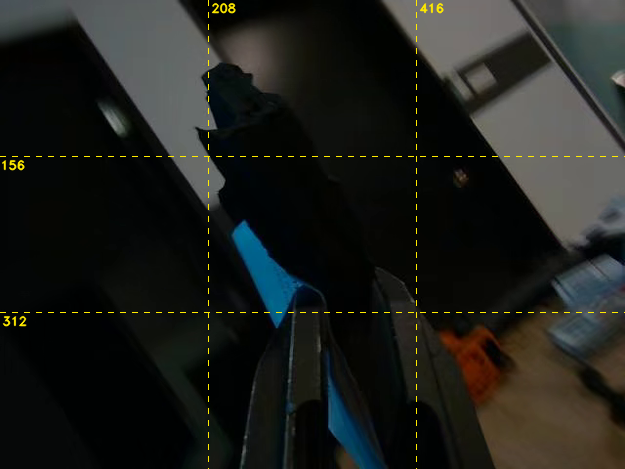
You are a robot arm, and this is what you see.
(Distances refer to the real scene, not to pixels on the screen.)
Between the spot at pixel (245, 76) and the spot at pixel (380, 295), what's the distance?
Approximately 6.5 centimetres.
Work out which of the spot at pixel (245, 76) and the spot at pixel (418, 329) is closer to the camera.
The spot at pixel (418, 329).
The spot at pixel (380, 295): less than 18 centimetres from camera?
Yes.
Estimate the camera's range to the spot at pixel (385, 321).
Approximately 8.6 centimetres.
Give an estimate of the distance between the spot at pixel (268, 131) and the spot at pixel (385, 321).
Approximately 4.9 centimetres.
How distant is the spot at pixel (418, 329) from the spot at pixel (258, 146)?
Approximately 5.1 centimetres.
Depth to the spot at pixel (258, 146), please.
Approximately 8.6 centimetres.
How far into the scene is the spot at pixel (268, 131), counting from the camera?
Approximately 8.7 centimetres.
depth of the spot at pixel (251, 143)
Approximately 8.5 centimetres.
